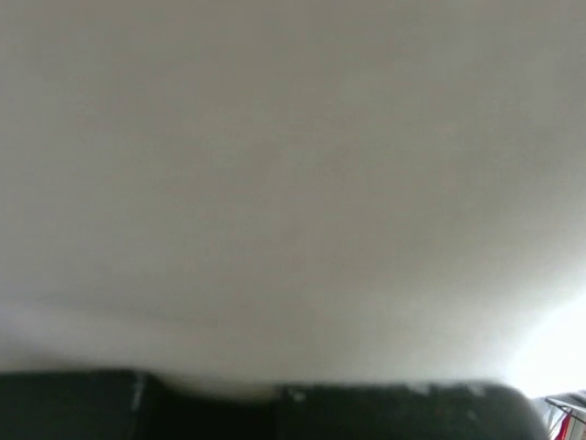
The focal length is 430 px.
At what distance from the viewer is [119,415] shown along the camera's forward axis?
0.101 feet

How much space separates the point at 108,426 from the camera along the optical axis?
30mm

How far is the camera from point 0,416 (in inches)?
1.21

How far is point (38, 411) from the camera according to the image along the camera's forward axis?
31 mm

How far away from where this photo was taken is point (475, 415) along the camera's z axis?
3.1cm

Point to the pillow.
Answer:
(289,172)

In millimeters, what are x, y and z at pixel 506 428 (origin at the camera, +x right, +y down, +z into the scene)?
(15, 15, 31)

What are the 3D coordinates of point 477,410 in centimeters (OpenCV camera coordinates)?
(1.4, 1.4, 3.1)

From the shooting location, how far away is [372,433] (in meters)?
0.030

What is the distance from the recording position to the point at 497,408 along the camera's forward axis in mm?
32

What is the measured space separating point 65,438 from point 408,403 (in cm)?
2.5

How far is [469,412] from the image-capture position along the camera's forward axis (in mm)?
31
